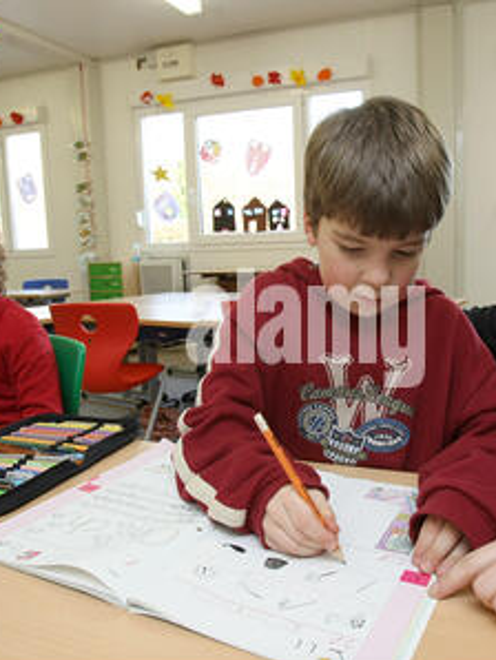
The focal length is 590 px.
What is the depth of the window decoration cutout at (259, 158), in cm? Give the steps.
Edges: (257, 140), (257, 175)
Physical span ≈ 31.8 cm
Apparent span = 175 - 140 = 35 px
Distance from the camera = focal length × physical span / apparent span = 590 × 31.8 / 35 = 536.1 cm
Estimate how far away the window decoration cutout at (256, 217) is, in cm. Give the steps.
Edges: (254, 197), (254, 232)
Physical span ≈ 31.4 cm
Apparent span = 232 - 197 = 35 px
Distance from the camera = focal length × physical span / apparent span = 590 × 31.4 / 35 = 529.3 cm
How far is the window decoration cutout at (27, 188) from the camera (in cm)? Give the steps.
Edges: (21, 176), (34, 202)
Physical span ≈ 31.1 cm
Apparent span = √((34 - 21)² + (202 - 176)²) = 29 px
Distance from the camera = focal length × physical span / apparent span = 590 × 31.1 / 29 = 632.7 cm
